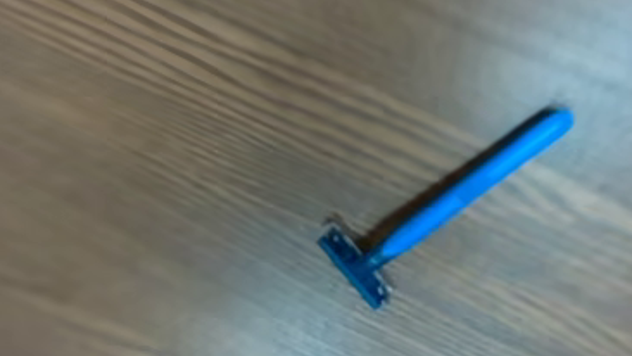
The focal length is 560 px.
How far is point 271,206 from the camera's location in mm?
256

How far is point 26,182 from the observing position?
0.281 metres

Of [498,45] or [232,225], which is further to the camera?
[232,225]

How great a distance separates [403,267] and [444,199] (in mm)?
41

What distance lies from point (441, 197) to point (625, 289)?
0.089 meters

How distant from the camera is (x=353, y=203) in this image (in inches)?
9.73

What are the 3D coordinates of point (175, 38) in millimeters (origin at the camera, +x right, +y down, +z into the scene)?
(-61, -61, 248)

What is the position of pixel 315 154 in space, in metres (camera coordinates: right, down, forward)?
(0.000, -0.010, 0.246)

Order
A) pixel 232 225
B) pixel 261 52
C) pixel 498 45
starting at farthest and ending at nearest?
pixel 232 225 > pixel 261 52 > pixel 498 45

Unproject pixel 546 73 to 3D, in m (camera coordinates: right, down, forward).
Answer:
(0.091, -0.041, 0.219)

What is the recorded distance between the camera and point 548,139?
214 mm

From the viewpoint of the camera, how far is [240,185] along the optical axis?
25.7 centimetres

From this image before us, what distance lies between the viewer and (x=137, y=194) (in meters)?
0.269

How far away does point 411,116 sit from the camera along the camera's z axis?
0.234m

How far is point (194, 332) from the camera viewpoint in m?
0.279

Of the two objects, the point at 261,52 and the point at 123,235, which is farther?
the point at 123,235

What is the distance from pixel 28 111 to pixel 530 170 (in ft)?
0.761

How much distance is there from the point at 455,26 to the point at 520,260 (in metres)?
0.101

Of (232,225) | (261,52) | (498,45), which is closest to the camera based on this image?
(498,45)

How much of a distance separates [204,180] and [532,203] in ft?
0.474

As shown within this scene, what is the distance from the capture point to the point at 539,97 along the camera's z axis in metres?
0.221

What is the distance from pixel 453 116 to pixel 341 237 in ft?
0.233
